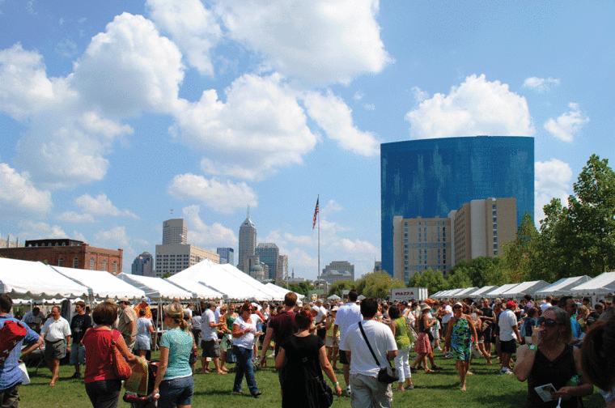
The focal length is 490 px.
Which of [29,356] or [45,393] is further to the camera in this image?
[29,356]

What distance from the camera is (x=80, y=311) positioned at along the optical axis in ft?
42.0

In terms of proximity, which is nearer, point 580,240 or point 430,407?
point 430,407

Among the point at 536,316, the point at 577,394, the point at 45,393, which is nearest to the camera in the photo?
the point at 577,394

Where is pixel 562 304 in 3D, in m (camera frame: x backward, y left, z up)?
(-11.67, -6.12, -2.42)

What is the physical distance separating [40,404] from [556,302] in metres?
11.6

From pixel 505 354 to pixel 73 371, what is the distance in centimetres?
1220

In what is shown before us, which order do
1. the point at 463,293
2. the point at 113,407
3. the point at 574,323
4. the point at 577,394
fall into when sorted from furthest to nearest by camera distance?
the point at 463,293 → the point at 574,323 → the point at 113,407 → the point at 577,394

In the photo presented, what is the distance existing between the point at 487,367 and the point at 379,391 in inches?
412

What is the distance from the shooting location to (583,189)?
115ft

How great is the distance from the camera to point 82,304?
12898 millimetres

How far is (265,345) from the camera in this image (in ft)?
29.5

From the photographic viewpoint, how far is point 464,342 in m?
10.5

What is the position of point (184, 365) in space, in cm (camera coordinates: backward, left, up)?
(-555, 140, -184)

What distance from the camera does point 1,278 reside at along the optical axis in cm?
1322

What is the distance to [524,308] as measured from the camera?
18.2 meters

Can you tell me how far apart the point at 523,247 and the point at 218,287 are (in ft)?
122

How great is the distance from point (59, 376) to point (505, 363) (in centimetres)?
1200

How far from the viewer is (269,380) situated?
12172mm

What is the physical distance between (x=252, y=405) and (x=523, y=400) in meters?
5.20

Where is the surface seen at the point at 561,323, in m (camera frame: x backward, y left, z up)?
(-4.02, -2.10, -0.99)

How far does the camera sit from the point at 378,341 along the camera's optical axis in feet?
18.5

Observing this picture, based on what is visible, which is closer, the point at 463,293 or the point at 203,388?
the point at 203,388
